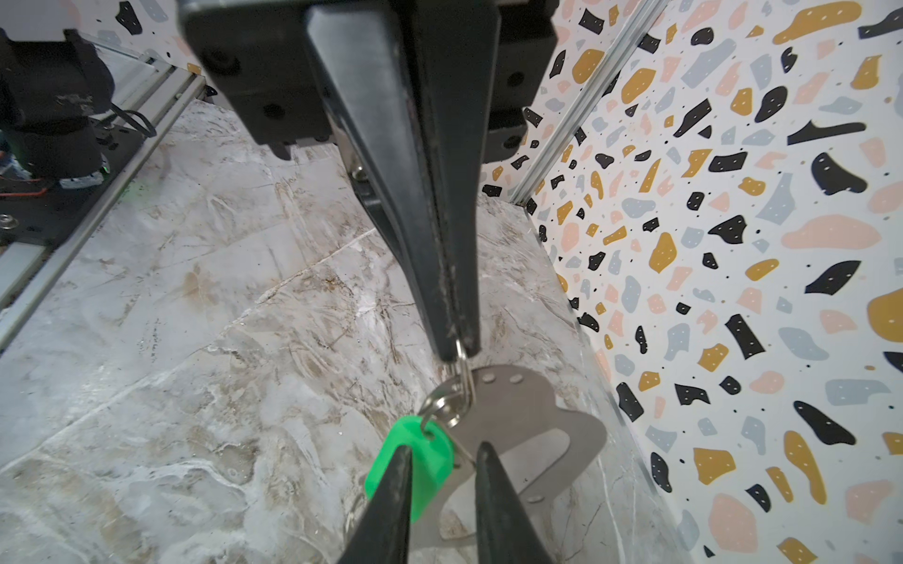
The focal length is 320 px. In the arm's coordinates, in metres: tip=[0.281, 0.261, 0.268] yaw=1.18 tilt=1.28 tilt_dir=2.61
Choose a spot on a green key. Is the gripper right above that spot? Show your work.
Green key: at (429, 454)
Spot straight below the gripper: (440, 459)
Offset right in the picture ≈ -0.003 m
Offset up in the picture ≈ 0.001 m
Picture right, in the arm's axes = (cos(yaw), sin(yaw)) = (cos(1.18), sin(1.18)) = (0.381, 0.925)
Picture up, in the arm's axes = (-sin(yaw), cos(yaw)) = (-0.925, 0.381)
Move = offset right × picture right + offset up × picture up = -0.003 × (0.381, 0.925) + 0.001 × (-0.925, 0.381) = (-0.002, -0.002) m
Goal = tip + move = (0.281, 0.261) + (-0.002, -0.002) = (0.279, 0.259) m
Length of the move = √((-0.002)² + (-0.002)²) = 0.003 m
Lined up (within 0.02 m)? 0.003 < 0.02, so yes
